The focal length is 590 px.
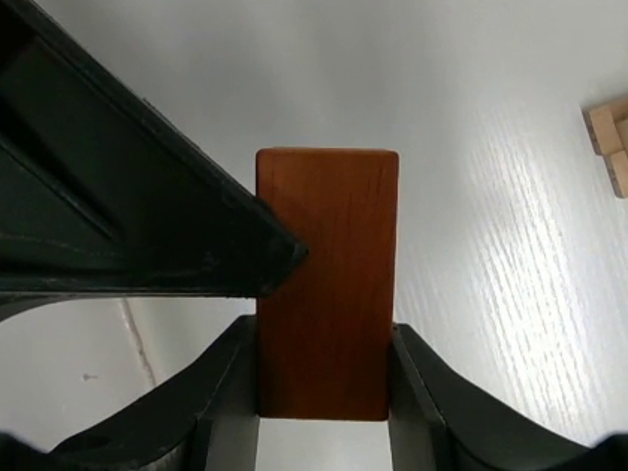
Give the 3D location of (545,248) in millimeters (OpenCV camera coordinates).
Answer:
(128, 8, 322)

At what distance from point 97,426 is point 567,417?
0.317 m

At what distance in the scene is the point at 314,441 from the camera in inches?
14.56

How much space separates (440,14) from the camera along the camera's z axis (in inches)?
12.48

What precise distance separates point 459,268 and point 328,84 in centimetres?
12.9

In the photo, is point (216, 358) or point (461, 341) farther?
point (461, 341)

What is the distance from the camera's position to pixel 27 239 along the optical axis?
12.1cm

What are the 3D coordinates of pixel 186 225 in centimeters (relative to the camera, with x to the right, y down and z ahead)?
(-2.5, -0.2, 11.8)

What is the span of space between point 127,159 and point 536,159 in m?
0.254

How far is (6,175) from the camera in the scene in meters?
0.121

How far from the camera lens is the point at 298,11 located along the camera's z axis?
334 millimetres

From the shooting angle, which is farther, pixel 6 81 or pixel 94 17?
pixel 94 17

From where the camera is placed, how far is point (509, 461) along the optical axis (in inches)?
2.46

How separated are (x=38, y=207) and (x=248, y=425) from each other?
0.062m

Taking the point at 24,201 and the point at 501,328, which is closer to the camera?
the point at 24,201

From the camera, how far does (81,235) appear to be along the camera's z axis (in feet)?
0.393

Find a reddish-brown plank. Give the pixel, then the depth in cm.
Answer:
(328, 260), 12.5 cm

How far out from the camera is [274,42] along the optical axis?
33.9cm
